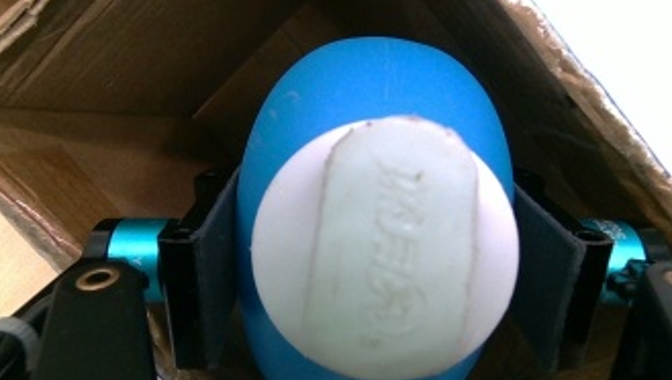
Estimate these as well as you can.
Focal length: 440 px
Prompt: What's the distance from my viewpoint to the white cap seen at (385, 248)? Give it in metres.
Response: 0.061 metres.

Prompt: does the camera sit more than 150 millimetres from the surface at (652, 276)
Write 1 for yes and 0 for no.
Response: 0

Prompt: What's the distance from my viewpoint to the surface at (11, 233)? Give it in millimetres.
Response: 278 millimetres.

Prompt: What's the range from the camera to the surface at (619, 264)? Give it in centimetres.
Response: 7.8 centimetres.

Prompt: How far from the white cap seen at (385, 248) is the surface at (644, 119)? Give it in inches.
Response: 9.5 inches.

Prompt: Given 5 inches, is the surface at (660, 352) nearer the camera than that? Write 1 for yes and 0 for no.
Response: 1

